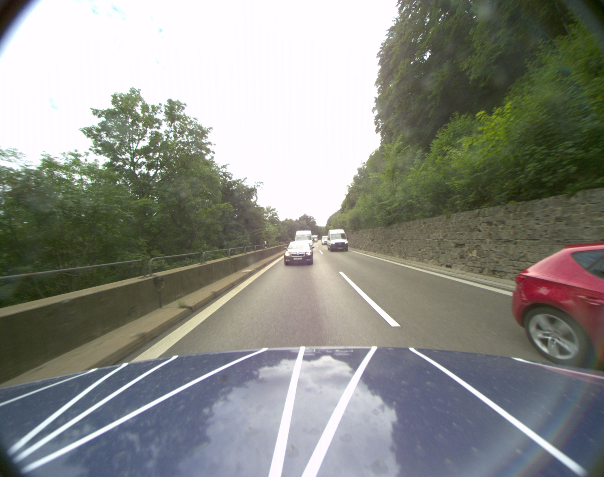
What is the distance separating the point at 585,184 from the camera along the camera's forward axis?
5.38 meters

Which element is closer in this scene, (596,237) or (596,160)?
(596,237)

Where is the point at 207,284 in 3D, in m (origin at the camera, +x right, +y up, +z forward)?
(-3.13, -1.41, 6.94)

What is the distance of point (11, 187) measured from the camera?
23.6 feet

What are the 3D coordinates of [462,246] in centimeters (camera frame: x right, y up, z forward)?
(643, -23, 855)

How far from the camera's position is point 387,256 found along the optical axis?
1607 cm

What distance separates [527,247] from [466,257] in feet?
13.0

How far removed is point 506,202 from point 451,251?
107 inches

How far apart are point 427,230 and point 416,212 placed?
2.55 meters

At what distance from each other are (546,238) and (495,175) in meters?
3.36

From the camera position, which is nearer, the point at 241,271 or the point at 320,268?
the point at 241,271

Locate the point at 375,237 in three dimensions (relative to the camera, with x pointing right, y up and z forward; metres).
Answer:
(6.88, 0.30, 20.32)

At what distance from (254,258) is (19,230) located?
32.2ft

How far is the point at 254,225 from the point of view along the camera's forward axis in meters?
38.5

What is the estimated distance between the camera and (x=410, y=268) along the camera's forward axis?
35.6ft

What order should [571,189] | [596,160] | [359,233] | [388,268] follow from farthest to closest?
[359,233] > [388,268] > [571,189] > [596,160]

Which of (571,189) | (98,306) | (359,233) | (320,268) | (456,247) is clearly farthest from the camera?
(359,233)

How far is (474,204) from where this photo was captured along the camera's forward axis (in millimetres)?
8795

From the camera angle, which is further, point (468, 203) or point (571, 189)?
point (468, 203)

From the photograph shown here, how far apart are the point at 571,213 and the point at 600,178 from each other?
98cm

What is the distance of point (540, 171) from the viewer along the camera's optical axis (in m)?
5.67

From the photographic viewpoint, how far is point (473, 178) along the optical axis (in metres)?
8.26

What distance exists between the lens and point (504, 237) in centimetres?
684
